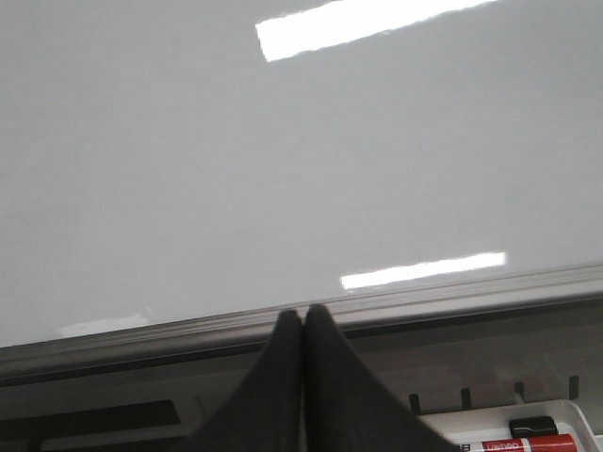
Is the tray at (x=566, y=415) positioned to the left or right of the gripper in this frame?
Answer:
Right
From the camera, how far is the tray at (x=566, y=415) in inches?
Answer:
14.4 inches
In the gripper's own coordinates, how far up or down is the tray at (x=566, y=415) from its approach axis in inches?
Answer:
8.0 inches down
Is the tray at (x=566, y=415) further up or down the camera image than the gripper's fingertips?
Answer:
Down
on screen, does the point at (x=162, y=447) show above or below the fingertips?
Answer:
Below
